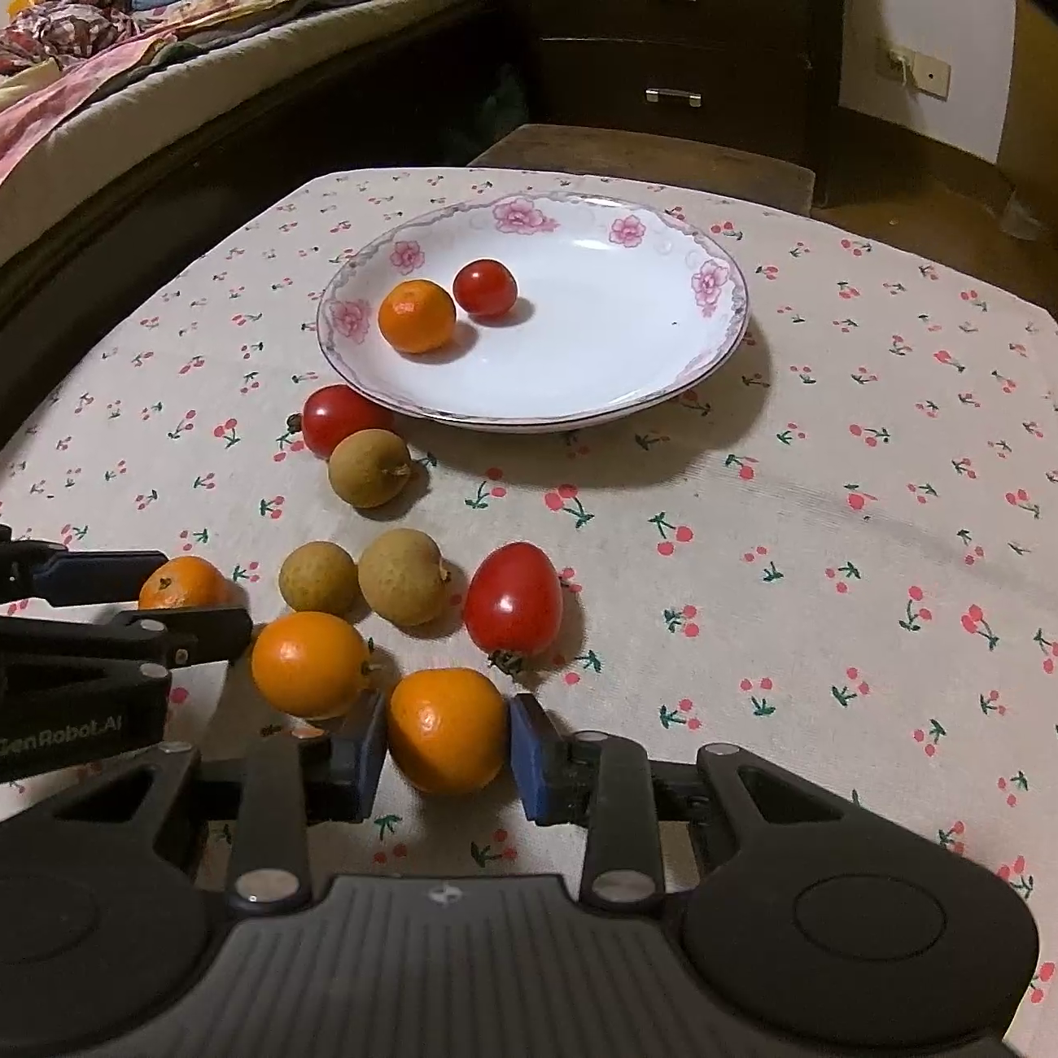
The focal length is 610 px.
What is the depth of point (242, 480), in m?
0.249
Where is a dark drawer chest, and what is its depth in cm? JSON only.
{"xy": [716, 97], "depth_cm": 69.1}
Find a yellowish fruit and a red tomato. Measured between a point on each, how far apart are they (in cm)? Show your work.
Yellowish fruit: at (445, 714), depth ≈ 13.5 cm
Red tomato: at (486, 291), depth ≈ 25.1 cm
Gap across the image ≈ 15.7 cm
Depth gap = 25.1 − 13.5 = 11.6 cm
Straight-line distance = √(gap across the image² + depth gap²) = √(15.7² + 11.6²) = 19.5 cm
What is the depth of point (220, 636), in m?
0.188
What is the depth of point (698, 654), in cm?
17.4
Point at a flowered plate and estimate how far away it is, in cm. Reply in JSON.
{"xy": [631, 306], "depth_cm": 25.6}
